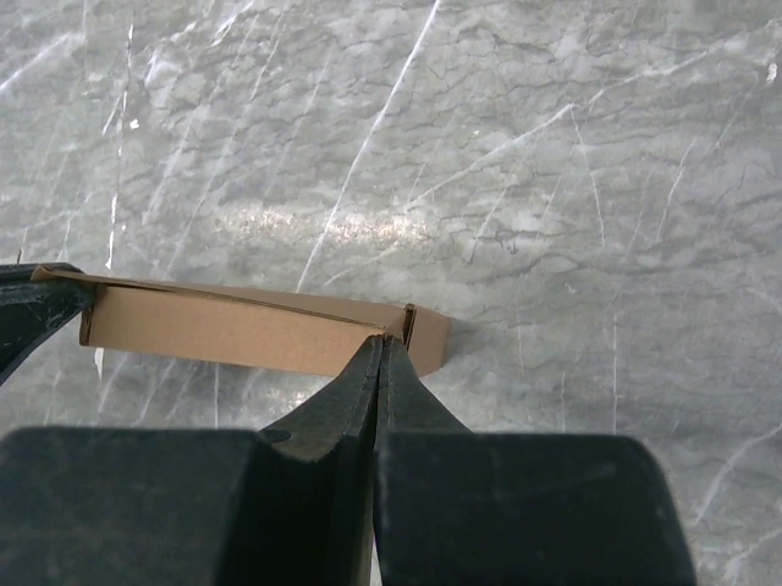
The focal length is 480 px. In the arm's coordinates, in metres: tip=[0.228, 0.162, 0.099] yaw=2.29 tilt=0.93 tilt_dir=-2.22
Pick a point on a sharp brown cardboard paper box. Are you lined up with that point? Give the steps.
Sharp brown cardboard paper box: pixel (295, 332)
Spot straight below the gripper: (420, 338)
Gap right in the image ≈ -0.034 m
Gap up in the image ≈ 0.004 m
Image right, in the arm's axes = (cos(yaw), sin(yaw)) = (cos(2.29), sin(2.29)) = (-0.659, 0.752)
Image up, in the arm's axes = (-sin(yaw), cos(yaw)) = (-0.752, -0.659)
Move = gap right × image right + gap up × image up = -0.034 × (-0.659, 0.752) + 0.004 × (-0.752, -0.659) = (0.019, -0.028) m
New position = tip + move = (0.228, 0.162) + (0.019, -0.028) = (0.247, 0.134) m
Length of the move = √(0.019² + (-0.028)²) = 0.034 m
Lined up (within 0.02 m)? 0.034 ≥ 0.02, so no
